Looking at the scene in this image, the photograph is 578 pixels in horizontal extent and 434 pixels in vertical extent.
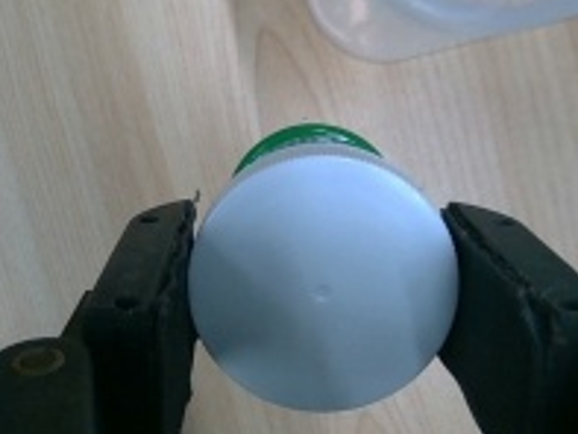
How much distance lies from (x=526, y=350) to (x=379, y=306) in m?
0.022

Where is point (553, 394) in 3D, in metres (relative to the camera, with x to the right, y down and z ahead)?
(0.029, 0.020, 0.073)

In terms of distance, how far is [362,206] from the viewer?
0.088 m

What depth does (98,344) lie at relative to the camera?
0.072m

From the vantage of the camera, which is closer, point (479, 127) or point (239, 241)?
point (239, 241)

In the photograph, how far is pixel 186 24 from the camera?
0.222 meters

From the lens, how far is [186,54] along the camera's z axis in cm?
22.3

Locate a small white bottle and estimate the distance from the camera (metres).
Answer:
[321,297], 0.089 metres

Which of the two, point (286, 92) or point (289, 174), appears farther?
point (286, 92)

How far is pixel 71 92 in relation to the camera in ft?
0.727

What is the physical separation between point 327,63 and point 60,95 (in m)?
0.095

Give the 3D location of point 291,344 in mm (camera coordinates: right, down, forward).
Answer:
(0, 18, 91)

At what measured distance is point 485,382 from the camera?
8.5 centimetres

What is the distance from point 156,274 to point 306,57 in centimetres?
16.2

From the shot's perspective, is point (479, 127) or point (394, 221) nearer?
point (394, 221)

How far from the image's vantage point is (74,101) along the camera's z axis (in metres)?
0.222

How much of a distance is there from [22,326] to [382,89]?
157mm

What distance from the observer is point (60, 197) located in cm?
22.5
